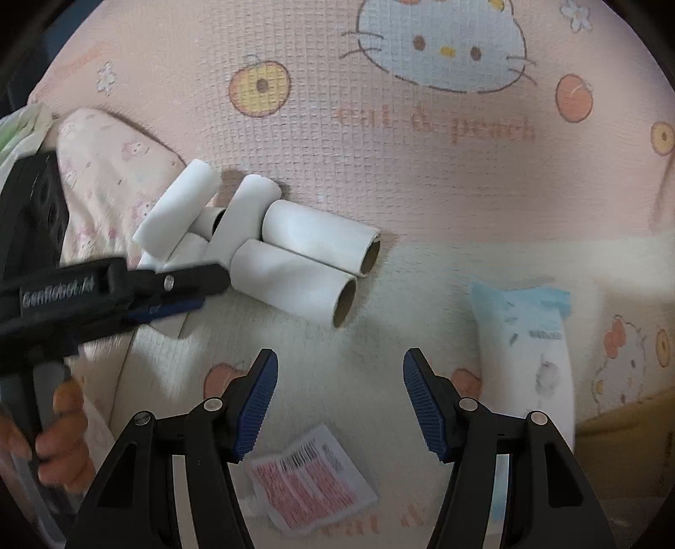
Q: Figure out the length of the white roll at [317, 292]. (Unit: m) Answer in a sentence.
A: The actual length of the white roll at [317, 292] is close to 0.103 meters.
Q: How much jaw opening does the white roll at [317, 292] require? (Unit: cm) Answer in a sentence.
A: The breadth of the white roll at [317, 292] is about 4.2 centimeters.
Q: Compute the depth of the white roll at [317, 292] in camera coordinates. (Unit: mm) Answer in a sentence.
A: From the lens, the white roll at [317, 292] is about 172 millimeters away.
